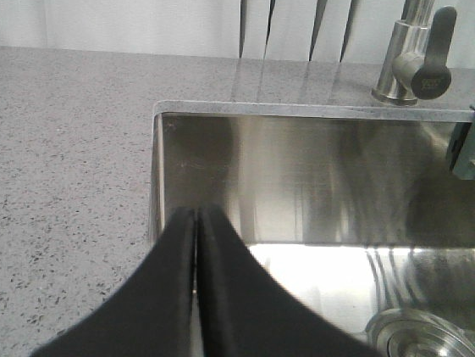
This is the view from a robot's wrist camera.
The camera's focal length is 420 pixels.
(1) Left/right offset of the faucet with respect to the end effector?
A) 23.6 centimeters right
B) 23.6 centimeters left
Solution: A
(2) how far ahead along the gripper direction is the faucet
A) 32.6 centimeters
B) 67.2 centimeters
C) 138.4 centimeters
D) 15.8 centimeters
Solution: A
